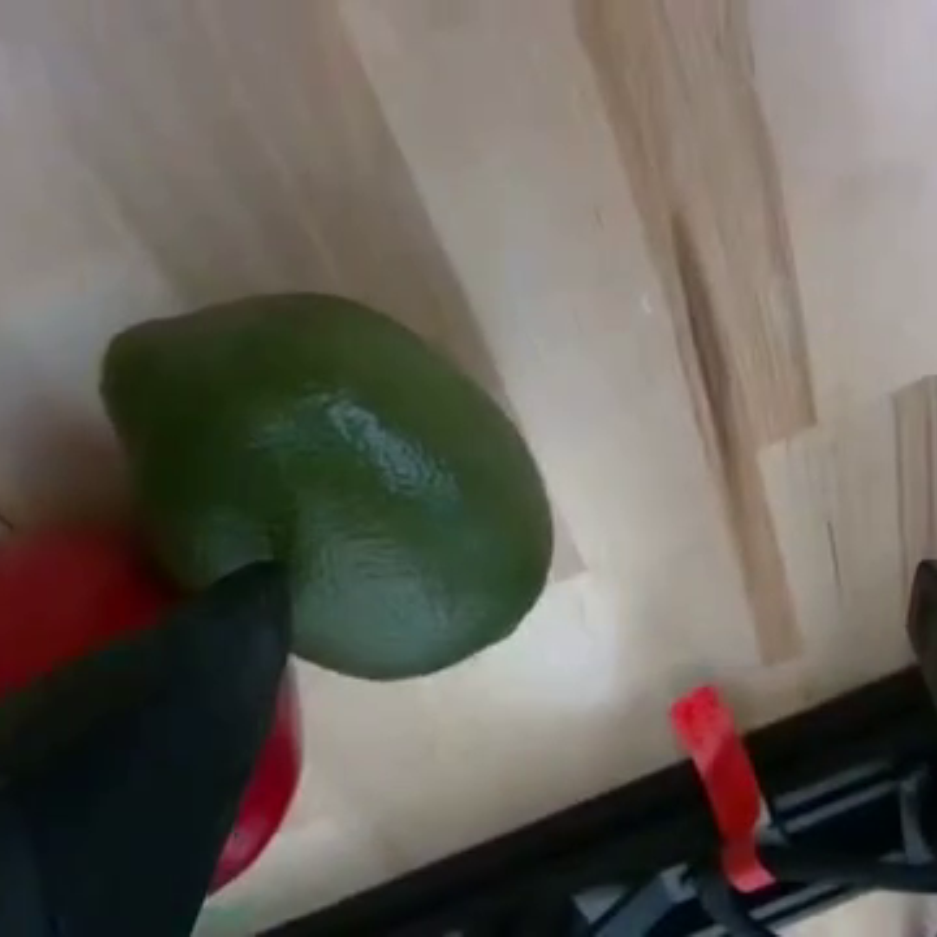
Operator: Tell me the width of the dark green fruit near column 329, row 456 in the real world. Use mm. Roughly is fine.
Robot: approx. 55 millimeters
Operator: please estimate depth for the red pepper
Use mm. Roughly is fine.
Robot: approx. 126 millimeters
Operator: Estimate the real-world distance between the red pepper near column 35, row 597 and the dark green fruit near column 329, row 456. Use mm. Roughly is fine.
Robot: approx. 51 millimeters
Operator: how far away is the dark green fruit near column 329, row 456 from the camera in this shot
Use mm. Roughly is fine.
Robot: approx. 119 millimeters
